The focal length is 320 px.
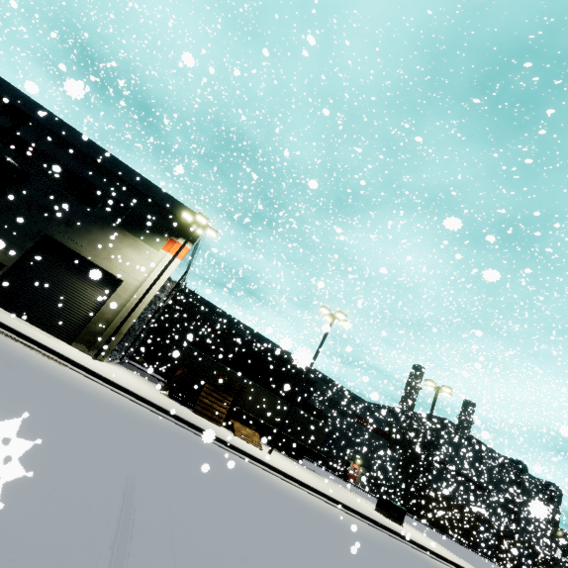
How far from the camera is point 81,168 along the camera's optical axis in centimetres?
2053

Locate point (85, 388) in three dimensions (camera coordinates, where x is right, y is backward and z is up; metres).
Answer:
(-6.37, -10.55, -3.36)

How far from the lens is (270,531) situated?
6.66 meters

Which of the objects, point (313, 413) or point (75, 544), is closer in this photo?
point (75, 544)

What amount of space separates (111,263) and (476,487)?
65225 mm

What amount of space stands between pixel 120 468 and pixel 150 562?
2.49 m

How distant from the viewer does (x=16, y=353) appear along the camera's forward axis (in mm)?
9984

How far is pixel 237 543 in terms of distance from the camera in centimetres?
522

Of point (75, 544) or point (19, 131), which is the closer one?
point (75, 544)

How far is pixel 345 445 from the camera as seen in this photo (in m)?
46.3

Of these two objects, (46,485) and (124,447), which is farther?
(124,447)

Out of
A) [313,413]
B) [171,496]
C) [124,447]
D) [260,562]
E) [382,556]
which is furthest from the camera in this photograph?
[313,413]

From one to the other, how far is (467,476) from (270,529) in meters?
60.3

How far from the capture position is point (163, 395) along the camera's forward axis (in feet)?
62.5

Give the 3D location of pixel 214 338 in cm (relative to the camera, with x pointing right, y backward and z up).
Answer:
(-923, -4279, -731)

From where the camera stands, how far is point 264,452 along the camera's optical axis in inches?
735

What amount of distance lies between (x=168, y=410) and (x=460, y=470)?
56726 mm

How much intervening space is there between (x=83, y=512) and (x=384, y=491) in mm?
54591

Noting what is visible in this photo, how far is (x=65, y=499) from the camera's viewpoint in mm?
3849

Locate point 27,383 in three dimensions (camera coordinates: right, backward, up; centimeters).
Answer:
(-588, -758, -228)

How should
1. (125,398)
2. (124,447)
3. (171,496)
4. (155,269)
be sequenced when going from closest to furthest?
(171,496), (124,447), (125,398), (155,269)

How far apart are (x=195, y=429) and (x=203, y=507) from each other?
28.2 ft

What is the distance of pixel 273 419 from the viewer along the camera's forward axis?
28.2 m
